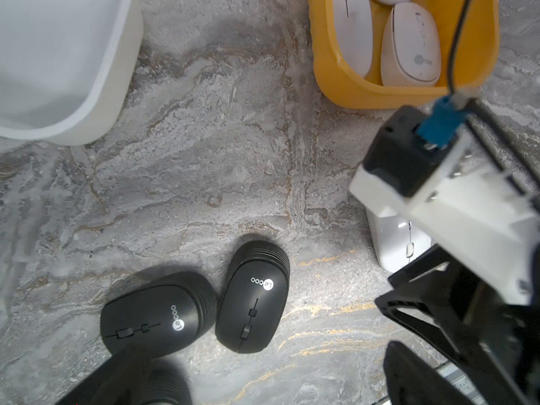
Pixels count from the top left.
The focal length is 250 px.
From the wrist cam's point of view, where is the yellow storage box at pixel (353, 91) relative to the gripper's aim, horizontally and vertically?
Just 7.5 cm to the right and 8.0 cm up.

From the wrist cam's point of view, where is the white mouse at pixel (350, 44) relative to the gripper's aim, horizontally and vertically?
Just 8.2 cm to the right and 11.7 cm up.

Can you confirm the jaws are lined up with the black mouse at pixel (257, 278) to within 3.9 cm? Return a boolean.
false

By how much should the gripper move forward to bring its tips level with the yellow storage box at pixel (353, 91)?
Roughly 18.0 cm.

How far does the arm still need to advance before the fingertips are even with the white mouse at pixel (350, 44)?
Looks like 22.9 cm.

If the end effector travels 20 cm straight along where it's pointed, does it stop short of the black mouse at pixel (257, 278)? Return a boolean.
false

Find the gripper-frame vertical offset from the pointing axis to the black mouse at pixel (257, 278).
The TCP, moving up or down in the end effector's frame to center on the black mouse at pixel (257, 278), needs to go 5.6 cm down.

